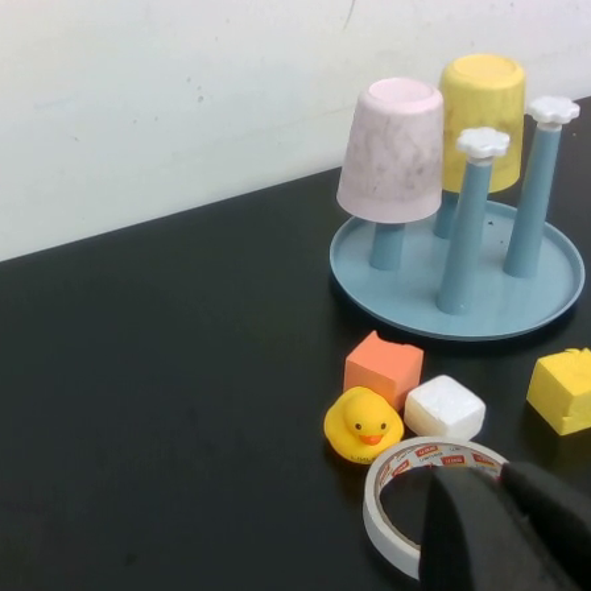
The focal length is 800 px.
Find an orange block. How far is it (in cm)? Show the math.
Pixel: (384, 367)
Endpoints: (348, 356), (419, 383)
Span in pixels = √((419 − 348)² + (383 − 356)²) = 76 px
Physical span ≈ 4.9 cm
Distance from the camera = focal length × physical span ÷ span in pixels = 800 × 4.9 ÷ 76 = 51.6 cm
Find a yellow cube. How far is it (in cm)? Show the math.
Pixel: (566, 384)
Endpoints: (565, 351), (565, 433)
Span in pixels = 433 − 351 = 82 px
Physical span ≈ 5.2 cm
Distance from the camera = focal length × physical span ÷ span in pixels = 800 × 5.2 ÷ 82 = 50.7 cm
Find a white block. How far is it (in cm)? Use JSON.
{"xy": [442, 409], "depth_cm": 49.9}
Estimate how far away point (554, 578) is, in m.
0.083
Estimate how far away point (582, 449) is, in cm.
49.7
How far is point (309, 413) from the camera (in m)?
0.531
